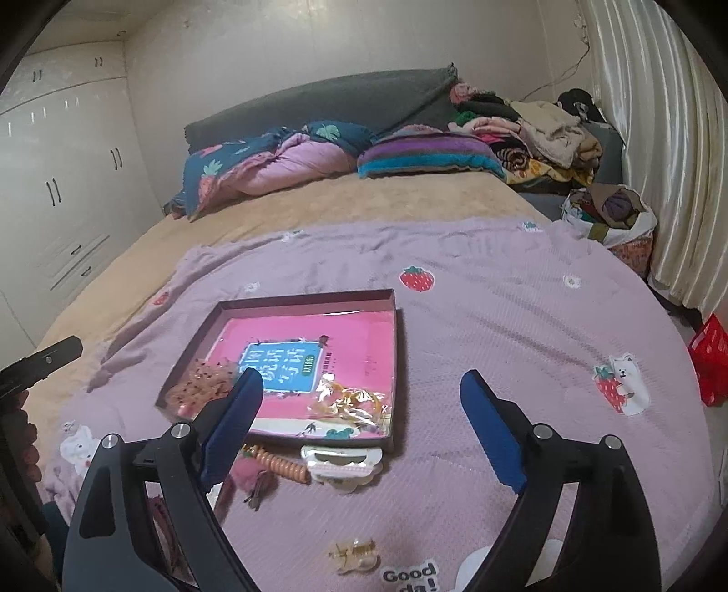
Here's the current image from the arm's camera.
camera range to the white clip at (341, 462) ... 22.2 centimeters
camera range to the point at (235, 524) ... 18.7 centimeters
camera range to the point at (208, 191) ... 112.0 centimeters
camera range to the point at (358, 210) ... 79.2 centimeters
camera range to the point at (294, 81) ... 161.8 centimeters
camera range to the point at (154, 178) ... 206.4 centimeters
